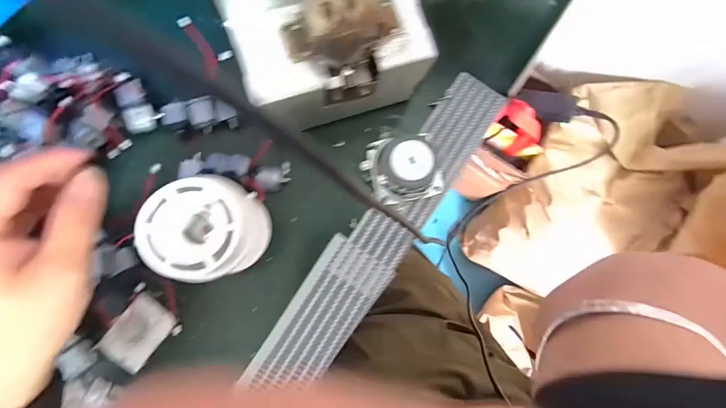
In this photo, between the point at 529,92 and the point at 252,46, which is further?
the point at 529,92

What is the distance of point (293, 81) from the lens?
8.69 inches

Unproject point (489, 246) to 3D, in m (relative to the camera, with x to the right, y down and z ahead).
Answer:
(0.326, 0.110, 0.919)

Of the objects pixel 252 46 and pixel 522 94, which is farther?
pixel 522 94

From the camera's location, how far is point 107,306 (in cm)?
26.2

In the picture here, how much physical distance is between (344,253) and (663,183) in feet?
2.308

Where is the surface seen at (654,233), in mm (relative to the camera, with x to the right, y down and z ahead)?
(578, 59, 709)

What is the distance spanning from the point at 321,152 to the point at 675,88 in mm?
752

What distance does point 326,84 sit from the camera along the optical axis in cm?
22.7

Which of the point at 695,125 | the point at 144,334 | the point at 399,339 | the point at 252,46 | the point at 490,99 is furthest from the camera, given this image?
the point at 695,125

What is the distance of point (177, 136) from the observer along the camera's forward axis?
278mm

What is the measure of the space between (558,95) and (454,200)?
0.375m

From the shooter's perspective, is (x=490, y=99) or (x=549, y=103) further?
(x=549, y=103)

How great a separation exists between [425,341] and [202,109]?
29.5 cm

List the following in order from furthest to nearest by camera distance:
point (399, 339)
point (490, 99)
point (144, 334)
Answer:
point (399, 339), point (490, 99), point (144, 334)

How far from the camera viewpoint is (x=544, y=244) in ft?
2.636

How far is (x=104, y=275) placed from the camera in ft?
0.818

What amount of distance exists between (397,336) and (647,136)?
679 millimetres

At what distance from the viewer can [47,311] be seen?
0.172 m

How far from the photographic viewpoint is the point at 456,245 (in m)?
1.003

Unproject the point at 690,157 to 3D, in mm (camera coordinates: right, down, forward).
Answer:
(674, -96, 736)

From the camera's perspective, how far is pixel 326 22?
201 mm

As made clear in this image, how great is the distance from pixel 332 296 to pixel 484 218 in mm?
765
